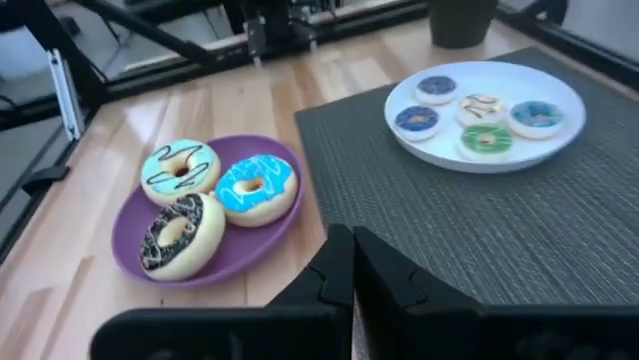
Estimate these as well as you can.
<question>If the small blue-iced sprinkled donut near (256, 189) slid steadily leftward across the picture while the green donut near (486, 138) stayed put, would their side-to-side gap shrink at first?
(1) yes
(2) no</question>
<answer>(2)</answer>
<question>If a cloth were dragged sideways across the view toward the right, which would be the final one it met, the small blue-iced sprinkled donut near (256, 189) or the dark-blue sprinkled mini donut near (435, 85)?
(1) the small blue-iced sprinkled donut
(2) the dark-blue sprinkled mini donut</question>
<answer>(2)</answer>
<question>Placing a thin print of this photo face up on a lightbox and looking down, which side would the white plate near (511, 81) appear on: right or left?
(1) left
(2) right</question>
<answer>(2)</answer>
